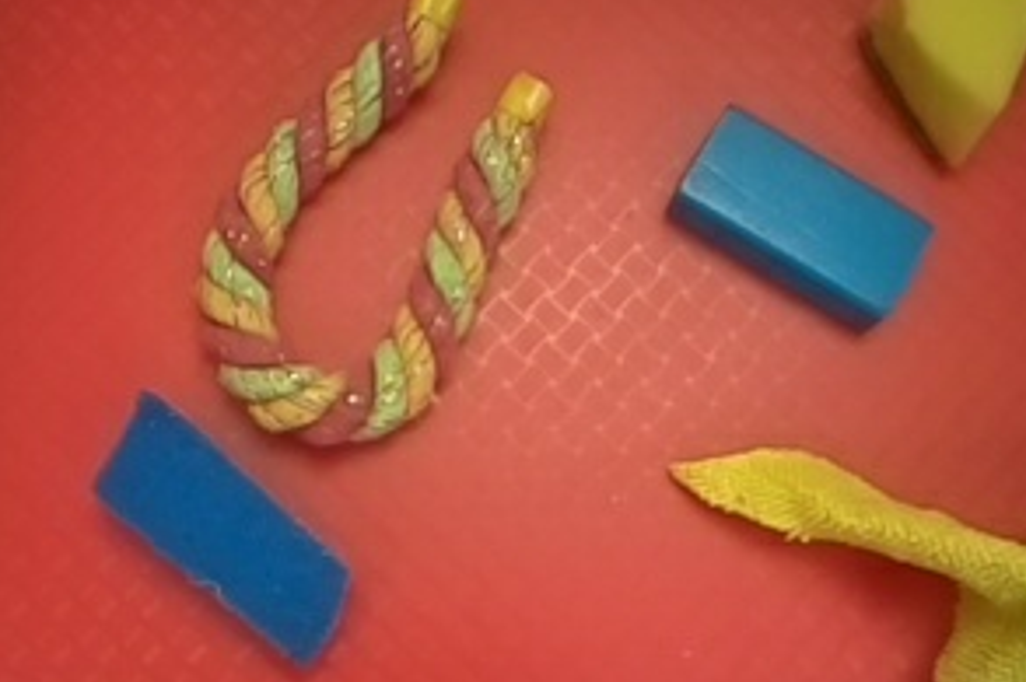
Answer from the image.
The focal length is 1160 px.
Which way would you flick the blue sponge at (222, 526), right or left from the camera's view, to shrink its gap to the smaller solid blue block at (800, 218)?
a. left
b. right

b. right

Suppose the blue sponge at (222, 526) stays put and the smaller solid blue block at (800, 218) gets nudged toward it. Seen from the camera, does the smaller solid blue block at (800, 218) slide left or right?
a. right
b. left

b. left

